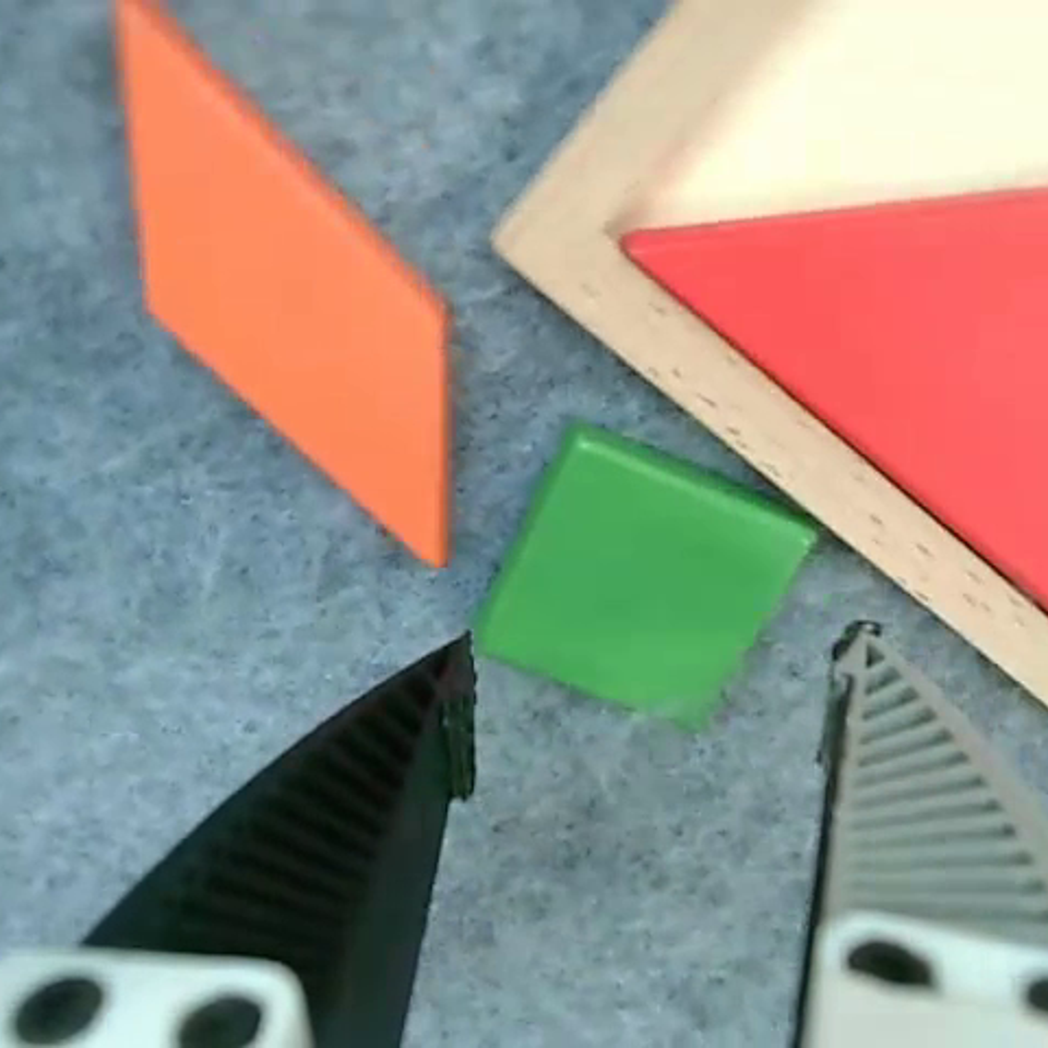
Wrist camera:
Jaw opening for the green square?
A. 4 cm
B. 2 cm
A.

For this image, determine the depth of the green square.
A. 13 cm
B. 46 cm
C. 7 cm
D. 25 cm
A.

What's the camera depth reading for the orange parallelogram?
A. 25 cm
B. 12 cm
B.

